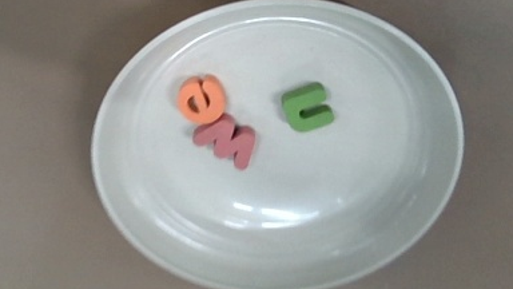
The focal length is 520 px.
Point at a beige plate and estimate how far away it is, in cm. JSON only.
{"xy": [337, 204], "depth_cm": 31.8}
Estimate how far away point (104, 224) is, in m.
0.338
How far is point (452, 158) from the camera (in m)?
0.276
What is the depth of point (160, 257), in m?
0.321
